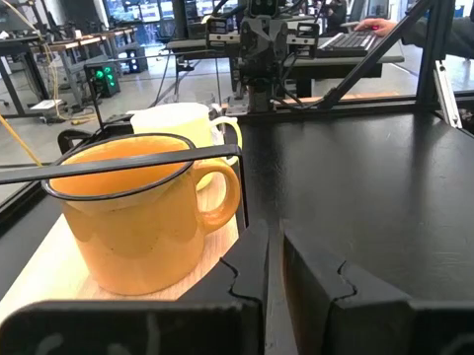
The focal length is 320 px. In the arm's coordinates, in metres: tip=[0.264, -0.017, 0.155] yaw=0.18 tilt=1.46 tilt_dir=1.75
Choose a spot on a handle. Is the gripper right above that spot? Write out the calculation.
Handle: at (216, 217)
Going straight down, the gripper lands: below the picture
Error right in the picture ≈ -0.041 m
Error up in the picture ≈ 0.153 m
Picture right, in the arm's axes = (cos(yaw), sin(yaw)) = (cos(0.18), sin(0.18)) = (0.984, 0.179)
Picture up, in the arm's axes = (-sin(yaw), cos(yaw)) = (-0.179, 0.984)
Move = error right × picture right + error up × picture up = -0.041 × (0.984, 0.179) + 0.153 × (-0.179, 0.984) = (-0.068, 0.143) m
Target = tip + move = (0.264, -0.017) + (-0.068, 0.143) = (0.196, 0.126) m
Distance to move = √((-0.068)² + 0.143²) = 0.158 m
Lined up (within 0.02 m)? 0.158 ≥ 0.02, so no
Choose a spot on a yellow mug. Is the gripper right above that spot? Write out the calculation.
Yellow mug: at (139, 226)
Going straight down, the gripper lands: below the picture
Error right in the picture ≈ -0.086 m
Error up in the picture ≈ 0.093 m
Picture right, in the arm's axes = (cos(yaw), sin(yaw)) = (cos(0.18), sin(0.18)) = (0.984, 0.179)
Picture up, in the arm's axes = (-sin(yaw), cos(yaw)) = (-0.179, 0.984)
Move = error right × picture right + error up × picture up = -0.086 × (0.984, 0.179) + 0.093 × (-0.179, 0.984) = (-0.101, 0.076) m
Target = tip + move = (0.264, -0.017) + (-0.101, 0.076) = (0.163, 0.059) m
Distance to move = √((-0.101)² + 0.076²) = 0.126 m
Lined up (within 0.02 m)? 0.126 ≥ 0.02, so no
